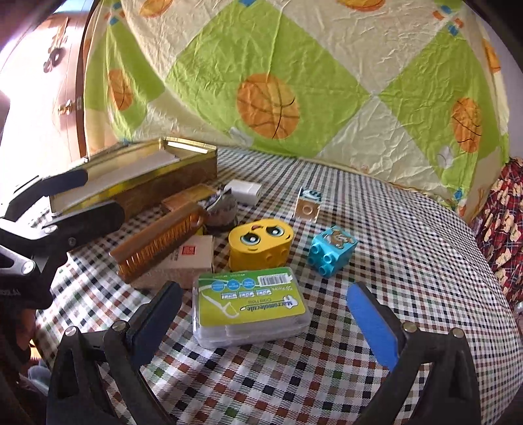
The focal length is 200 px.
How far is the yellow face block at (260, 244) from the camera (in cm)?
17.4
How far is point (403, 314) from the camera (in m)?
0.15
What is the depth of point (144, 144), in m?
0.36
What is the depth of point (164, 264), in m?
0.14
